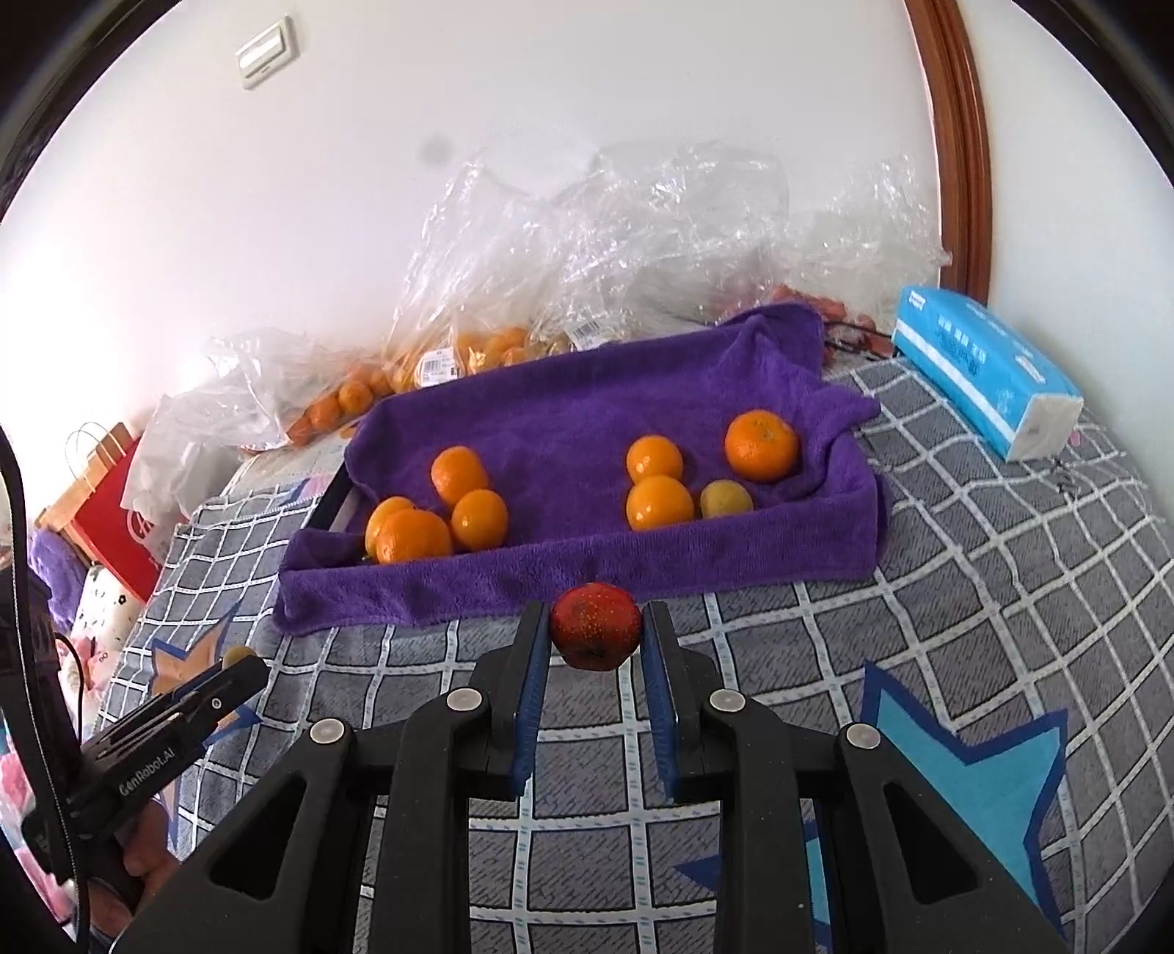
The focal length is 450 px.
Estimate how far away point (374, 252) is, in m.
0.427
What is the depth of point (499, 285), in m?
0.404
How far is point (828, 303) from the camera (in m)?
0.350
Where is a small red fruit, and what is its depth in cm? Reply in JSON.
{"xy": [595, 625], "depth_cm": 10.7}
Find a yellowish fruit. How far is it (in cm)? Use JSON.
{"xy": [726, 500], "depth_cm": 20.9}
